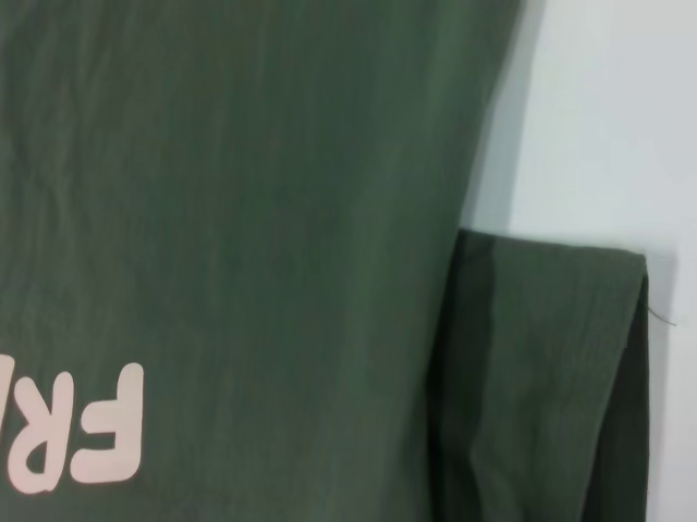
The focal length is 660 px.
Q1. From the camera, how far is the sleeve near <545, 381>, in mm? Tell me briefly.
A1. The distance between the lens and the sleeve near <545, 381> is 210 mm.

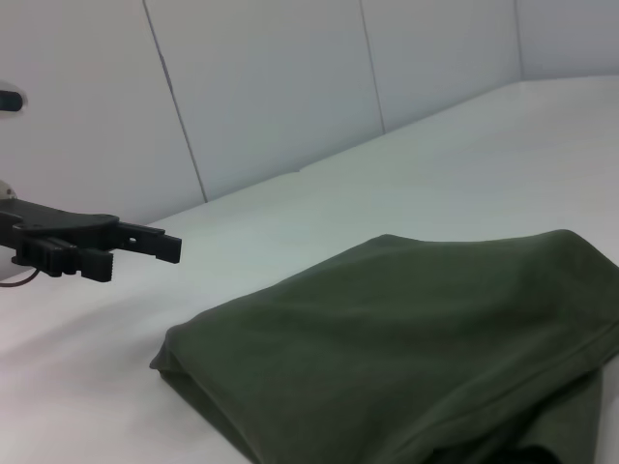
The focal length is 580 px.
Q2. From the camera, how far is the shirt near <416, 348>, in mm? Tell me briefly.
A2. The distance between the lens and the shirt near <416, 348> is 385 mm.

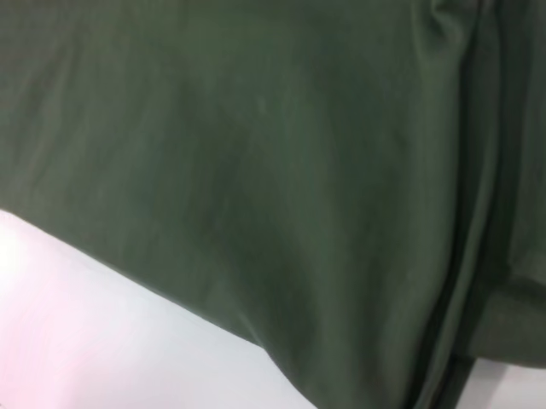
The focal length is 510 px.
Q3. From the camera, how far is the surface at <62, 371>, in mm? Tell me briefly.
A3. The distance between the lens and the surface at <62, 371> is 305 mm.

